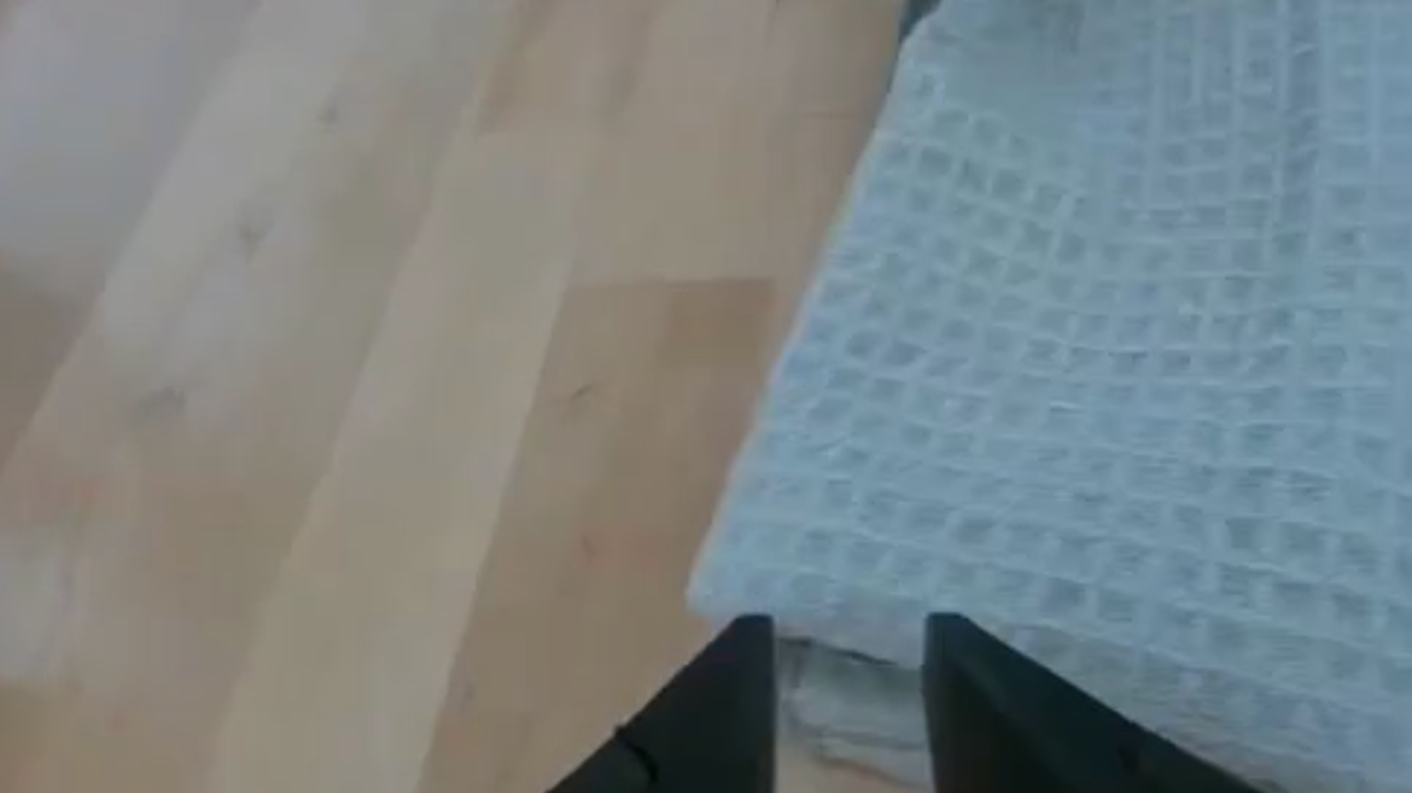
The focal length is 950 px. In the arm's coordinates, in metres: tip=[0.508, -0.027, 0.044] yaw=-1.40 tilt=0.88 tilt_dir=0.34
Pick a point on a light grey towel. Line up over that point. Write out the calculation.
Light grey towel: at (1112, 441)
Going straight down, the gripper lands at: (891, 757)
Offset right in the image ≈ 0.039 m
Offset up in the image ≈ 0.042 m
Image right, in the arm's axes = (cos(yaw), sin(yaw)) = (cos(-1.40), sin(-1.40)) = (0.170, -0.985)
Image up, in the arm's axes = (-sin(yaw), cos(yaw)) = (0.985, 0.170)
Move = offset right × image right + offset up × image up = 0.039 × (0.170, -0.985) + 0.042 × (0.985, 0.170) = (0.048, -0.031) m
New position = tip + move = (0.508, -0.027) + (0.048, -0.031) = (0.556, -0.058) m
Length of the move = √(0.048² + (-0.031)²) = 0.057 m
Already lined up (within 0.02 m)? 0.057 ≥ 0.02, so no
